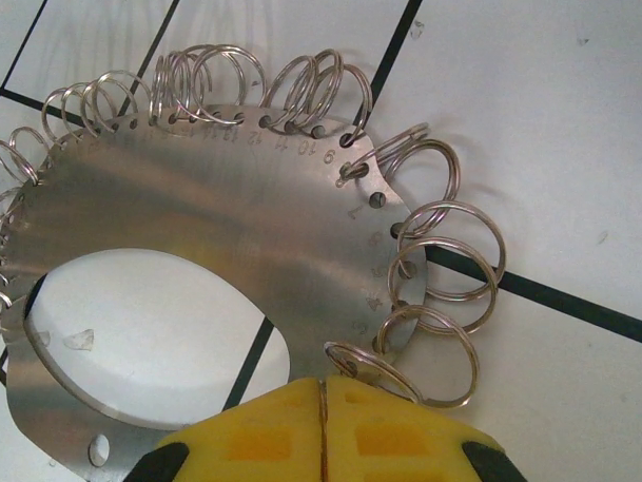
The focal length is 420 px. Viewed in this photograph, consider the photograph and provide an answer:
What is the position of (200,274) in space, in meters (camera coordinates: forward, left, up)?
(0.124, 0.036, -0.010)

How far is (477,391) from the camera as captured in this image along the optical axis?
0.283ft

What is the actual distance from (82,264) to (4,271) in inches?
1.69

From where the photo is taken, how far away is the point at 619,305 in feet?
0.262

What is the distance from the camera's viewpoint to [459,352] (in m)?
0.089

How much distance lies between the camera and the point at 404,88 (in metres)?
0.112

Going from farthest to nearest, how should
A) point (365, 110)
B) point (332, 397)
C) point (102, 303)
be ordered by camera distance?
point (102, 303) → point (365, 110) → point (332, 397)

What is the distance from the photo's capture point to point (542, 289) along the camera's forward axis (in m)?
0.086

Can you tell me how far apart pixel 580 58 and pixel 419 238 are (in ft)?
0.178

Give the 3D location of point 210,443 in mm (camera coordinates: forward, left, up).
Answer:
(64, 17, -31)

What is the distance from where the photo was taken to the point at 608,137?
0.289ft

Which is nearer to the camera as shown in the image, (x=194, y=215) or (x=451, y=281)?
(x=451, y=281)

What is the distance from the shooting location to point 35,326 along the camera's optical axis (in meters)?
0.150

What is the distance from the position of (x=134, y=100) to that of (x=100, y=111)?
17 mm

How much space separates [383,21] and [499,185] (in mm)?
60

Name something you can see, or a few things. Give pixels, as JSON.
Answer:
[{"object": "keyring", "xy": [210, 199]}]

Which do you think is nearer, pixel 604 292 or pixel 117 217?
pixel 604 292

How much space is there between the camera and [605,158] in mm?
87
